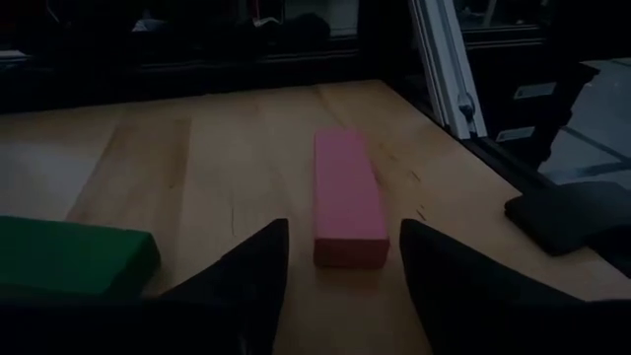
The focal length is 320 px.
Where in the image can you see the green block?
(73, 258)

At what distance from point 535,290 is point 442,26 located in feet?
0.591

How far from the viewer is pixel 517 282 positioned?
0.064 meters

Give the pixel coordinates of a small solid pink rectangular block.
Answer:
(347,197)

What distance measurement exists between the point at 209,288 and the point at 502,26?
325 mm

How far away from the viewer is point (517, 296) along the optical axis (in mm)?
58

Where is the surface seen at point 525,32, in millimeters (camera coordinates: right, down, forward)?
(186, -132, 282)

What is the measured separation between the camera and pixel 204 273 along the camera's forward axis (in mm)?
69

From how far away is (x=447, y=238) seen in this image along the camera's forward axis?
87 millimetres

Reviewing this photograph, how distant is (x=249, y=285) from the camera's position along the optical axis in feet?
0.215

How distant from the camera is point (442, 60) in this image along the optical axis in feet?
0.635

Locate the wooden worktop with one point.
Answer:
(206, 177)

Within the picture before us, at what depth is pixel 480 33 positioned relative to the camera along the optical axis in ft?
0.899

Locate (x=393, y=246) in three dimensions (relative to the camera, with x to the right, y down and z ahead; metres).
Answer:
(0.033, 0.028, 0.137)

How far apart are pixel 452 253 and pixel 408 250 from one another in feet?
0.071

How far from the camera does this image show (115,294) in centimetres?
10.1

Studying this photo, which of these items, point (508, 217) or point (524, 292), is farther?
point (508, 217)

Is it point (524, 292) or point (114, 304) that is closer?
point (114, 304)

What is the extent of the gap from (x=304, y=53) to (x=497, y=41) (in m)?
0.169

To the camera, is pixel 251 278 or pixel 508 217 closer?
pixel 251 278
